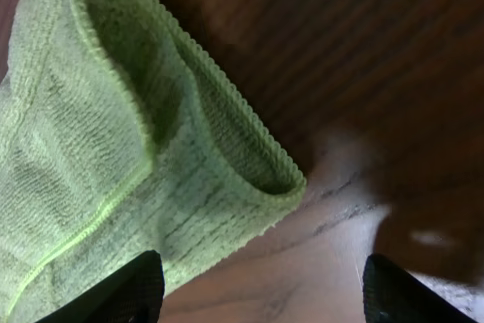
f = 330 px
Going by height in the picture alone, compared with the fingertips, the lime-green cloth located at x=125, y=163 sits higher.
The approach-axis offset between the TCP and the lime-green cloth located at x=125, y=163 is 2.8 cm.
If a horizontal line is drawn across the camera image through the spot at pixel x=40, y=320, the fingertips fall above it.
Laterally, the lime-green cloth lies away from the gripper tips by 4.6 cm to the left.
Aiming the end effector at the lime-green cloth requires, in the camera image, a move up.
